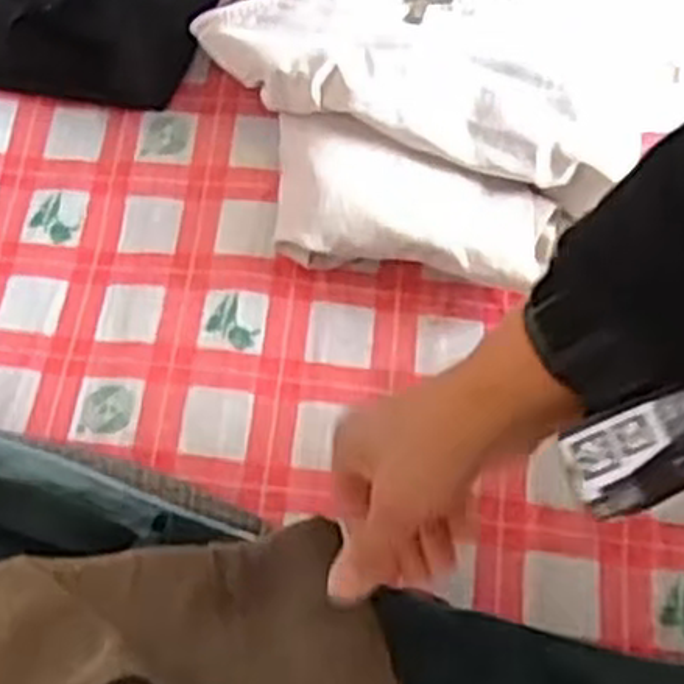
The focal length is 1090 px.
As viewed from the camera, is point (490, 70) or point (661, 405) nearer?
point (661, 405)

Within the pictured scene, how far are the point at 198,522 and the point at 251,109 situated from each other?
293 millimetres

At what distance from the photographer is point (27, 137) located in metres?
0.729

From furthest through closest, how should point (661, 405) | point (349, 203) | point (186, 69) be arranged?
point (186, 69)
point (349, 203)
point (661, 405)

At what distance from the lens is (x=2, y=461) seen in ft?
1.897

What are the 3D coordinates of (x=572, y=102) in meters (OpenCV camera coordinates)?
(0.142, -0.149, 0.677)

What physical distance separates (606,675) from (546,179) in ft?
0.910

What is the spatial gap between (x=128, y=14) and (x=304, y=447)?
0.314m

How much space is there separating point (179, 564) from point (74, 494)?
0.093 metres

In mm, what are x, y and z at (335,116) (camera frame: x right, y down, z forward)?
(-3, -141, 669)

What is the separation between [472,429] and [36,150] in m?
0.410

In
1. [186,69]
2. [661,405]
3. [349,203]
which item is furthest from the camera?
[186,69]

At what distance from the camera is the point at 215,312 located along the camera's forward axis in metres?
0.673

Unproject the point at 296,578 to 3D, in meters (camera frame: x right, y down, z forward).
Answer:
(-0.022, 0.107, 0.523)

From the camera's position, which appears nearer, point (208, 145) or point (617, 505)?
point (617, 505)

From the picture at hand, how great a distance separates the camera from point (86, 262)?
0.692 m

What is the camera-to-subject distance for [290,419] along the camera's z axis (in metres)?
0.645

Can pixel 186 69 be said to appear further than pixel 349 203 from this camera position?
Yes

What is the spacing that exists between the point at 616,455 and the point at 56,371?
36.7 centimetres

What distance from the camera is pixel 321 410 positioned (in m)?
0.647

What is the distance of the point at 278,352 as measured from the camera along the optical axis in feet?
2.177

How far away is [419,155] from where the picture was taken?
66.9 cm

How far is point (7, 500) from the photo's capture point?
1.858 feet
